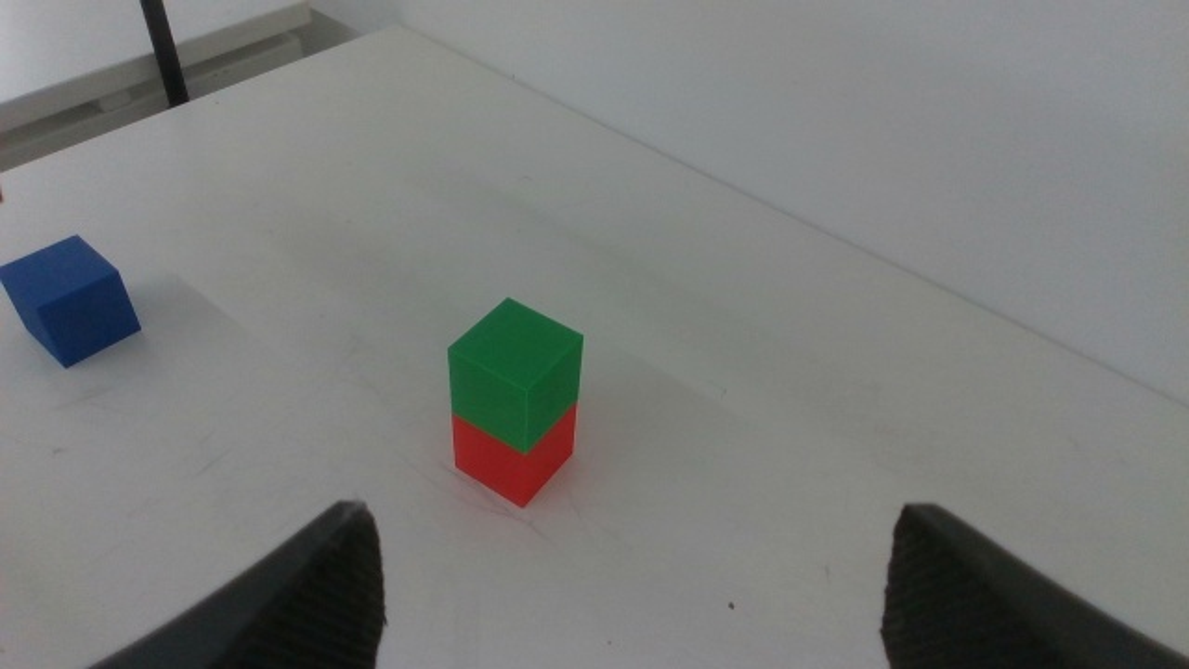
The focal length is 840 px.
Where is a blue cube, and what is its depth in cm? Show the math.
Location: (69, 300)
Edge pixels: (45, 249), (97, 350)
Apparent size = √((97 − 45)² + (350 − 249)²) = 114 px
Physical size ≈ 6.9 cm
Depth = focal length × physical size ÷ apparent size = 840 × 6.9 ÷ 114 = 50.8 cm
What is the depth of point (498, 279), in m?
0.609
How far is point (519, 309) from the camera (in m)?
0.447
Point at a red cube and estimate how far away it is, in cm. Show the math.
Location: (517, 458)
Edge pixels: (455, 463), (571, 454)
Apparent size = √((571 − 455)² + (463 − 454)²) = 116 px
Physical size ≈ 6.8 cm
Depth = focal length × physical size ÷ apparent size = 840 × 6.8 ÷ 116 = 49.2 cm
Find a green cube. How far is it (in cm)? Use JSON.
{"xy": [517, 374], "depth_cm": 41.5}
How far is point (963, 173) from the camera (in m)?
0.598
